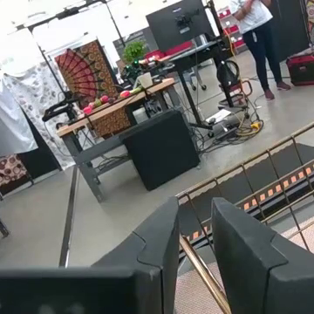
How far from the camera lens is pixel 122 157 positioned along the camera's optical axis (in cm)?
304.5

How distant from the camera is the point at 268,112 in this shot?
287.4cm

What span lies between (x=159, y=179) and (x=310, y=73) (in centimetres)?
192.3

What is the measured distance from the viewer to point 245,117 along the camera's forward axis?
2855 millimetres

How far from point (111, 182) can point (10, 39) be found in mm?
2236

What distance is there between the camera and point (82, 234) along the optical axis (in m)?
2.58

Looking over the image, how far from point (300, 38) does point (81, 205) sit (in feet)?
10.85

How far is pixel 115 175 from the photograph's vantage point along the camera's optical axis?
3.55 meters

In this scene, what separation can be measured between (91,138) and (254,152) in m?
1.78

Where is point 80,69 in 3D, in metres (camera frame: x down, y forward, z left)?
(-1.065, 3.482, 0.924)

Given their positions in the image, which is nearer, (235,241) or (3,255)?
(235,241)

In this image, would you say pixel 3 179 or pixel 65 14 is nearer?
pixel 65 14

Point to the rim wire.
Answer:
(195, 258)

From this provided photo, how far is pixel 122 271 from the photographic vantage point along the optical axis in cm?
3.6

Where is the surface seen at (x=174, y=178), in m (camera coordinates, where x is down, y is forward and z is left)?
(0.204, 2.696, -0.164)

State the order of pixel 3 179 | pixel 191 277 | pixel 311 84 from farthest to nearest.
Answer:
pixel 3 179, pixel 311 84, pixel 191 277

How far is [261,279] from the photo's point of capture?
0.194 feet

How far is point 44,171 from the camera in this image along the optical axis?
4258 mm
